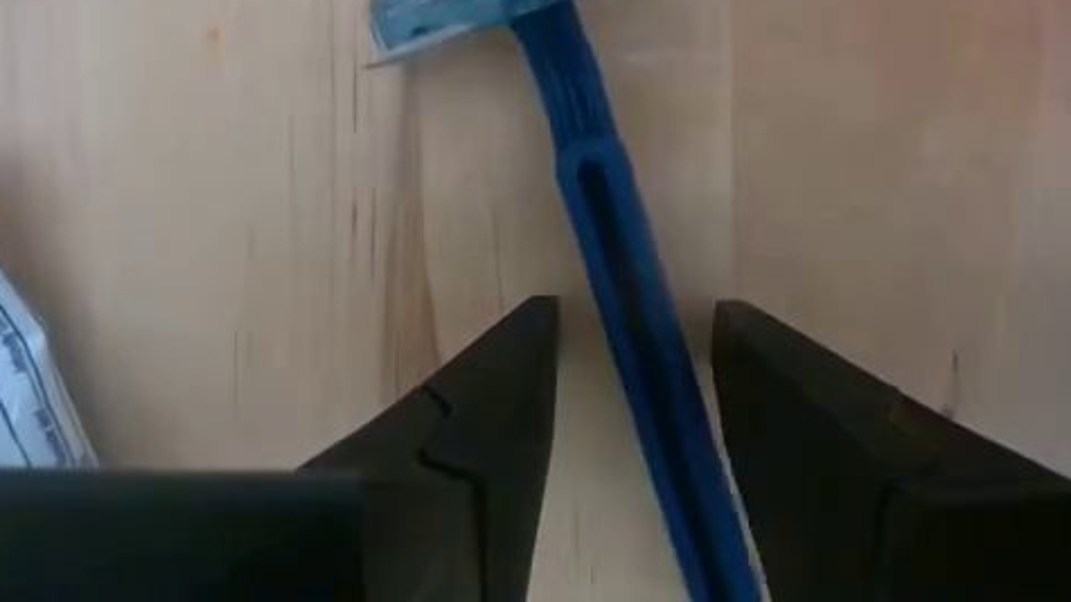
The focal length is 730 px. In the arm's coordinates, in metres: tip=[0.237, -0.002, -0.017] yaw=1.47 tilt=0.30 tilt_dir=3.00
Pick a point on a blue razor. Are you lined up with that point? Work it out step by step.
Blue razor: at (580, 186)
Going straight down, the gripper lands at: (652, 324)
Error right in the image ≈ -0.011 m
Error up in the image ≈ 0.020 m
Image right, in the arm's axes = (cos(yaw), sin(yaw)) = (cos(1.47), sin(1.47)) = (0.101, 0.995)
Image up, in the arm's axes = (-sin(yaw), cos(yaw)) = (-0.995, 0.101)
Move = error right · image right + error up · image up = -0.011 · (0.101, 0.995) + 0.020 · (-0.995, 0.101) = (-0.021, -0.009) m
New position = tip + move = (0.237, -0.002) + (-0.021, -0.009) = (0.216, -0.011) m
Distance to move = √((-0.021)² + (-0.009)²) = 0.023 m
Lined up (within 0.02 m)? 0.023 ≥ 0.02, so no
